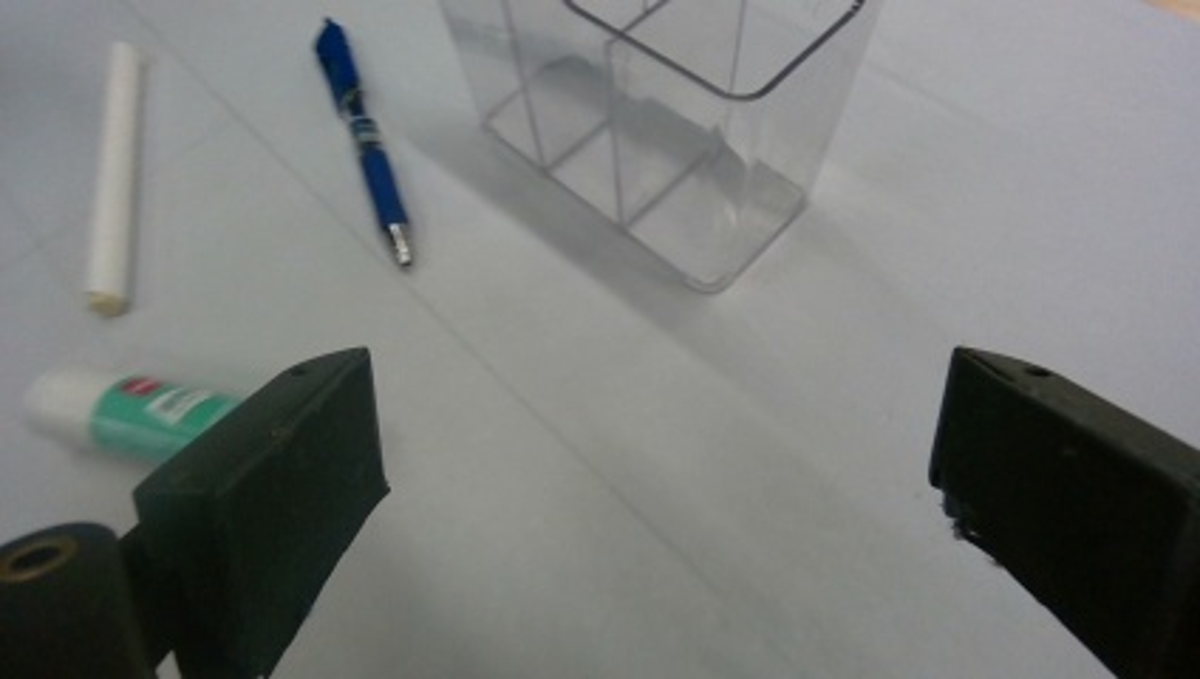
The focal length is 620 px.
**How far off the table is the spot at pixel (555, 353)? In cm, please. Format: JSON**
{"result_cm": 0.0}

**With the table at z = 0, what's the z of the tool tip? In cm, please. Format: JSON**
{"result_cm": 8.2}

